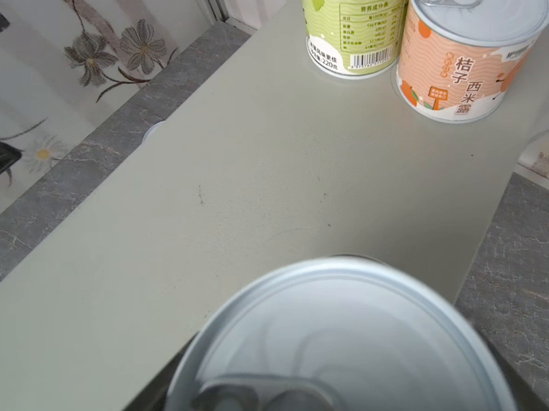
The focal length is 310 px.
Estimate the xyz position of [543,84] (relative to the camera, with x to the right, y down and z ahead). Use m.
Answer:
(0.183, -0.077, 0.175)

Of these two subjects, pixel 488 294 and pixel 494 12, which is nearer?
pixel 494 12

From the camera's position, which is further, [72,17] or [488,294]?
[72,17]

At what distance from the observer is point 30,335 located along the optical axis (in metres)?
0.19

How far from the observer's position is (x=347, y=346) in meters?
0.08

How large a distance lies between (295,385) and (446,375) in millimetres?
36

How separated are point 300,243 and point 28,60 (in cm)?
68.1

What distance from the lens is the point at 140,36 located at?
72.9cm

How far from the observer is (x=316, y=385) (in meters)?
0.08

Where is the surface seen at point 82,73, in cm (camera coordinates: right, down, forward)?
(-37.7, -25.4, 69.6)

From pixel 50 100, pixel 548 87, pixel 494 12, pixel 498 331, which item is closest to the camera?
pixel 494 12

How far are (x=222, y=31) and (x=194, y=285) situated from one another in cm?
75.2

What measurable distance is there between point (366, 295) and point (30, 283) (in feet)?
0.65

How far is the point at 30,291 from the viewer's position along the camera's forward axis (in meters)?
0.20

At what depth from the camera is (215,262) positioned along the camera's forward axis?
18.4cm

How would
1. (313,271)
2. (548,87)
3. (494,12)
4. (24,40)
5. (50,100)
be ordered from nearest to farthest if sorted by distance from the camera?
(313,271) → (494,12) → (548,87) → (24,40) → (50,100)

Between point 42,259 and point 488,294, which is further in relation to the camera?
point 488,294

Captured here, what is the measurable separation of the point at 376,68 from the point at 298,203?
0.351ft

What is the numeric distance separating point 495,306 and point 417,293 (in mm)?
484

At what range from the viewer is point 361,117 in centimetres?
19.8

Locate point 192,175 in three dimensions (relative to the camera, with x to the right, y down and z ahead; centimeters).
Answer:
(-4.9, -1.9, 20.8)

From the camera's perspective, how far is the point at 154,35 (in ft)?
2.45

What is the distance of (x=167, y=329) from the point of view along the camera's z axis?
17.8cm
